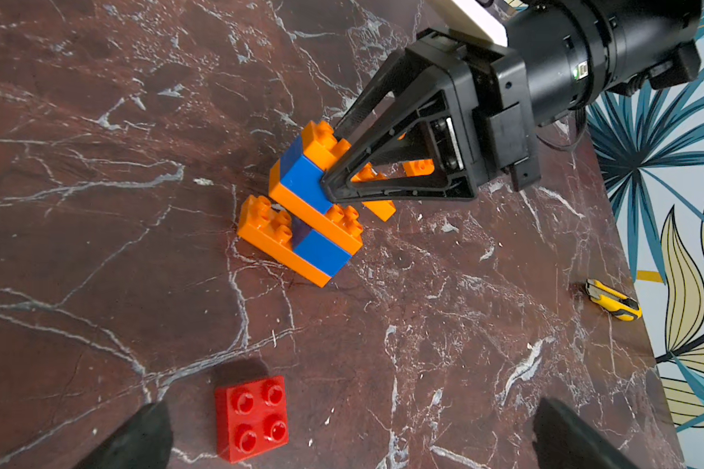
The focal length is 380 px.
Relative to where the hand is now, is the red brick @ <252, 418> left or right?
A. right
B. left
B
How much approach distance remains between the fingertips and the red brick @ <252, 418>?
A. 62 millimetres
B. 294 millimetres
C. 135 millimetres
A
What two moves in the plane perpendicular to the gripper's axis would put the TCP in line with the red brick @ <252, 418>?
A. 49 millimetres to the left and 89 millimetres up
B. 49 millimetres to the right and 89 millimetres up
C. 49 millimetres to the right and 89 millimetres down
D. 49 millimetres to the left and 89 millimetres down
D
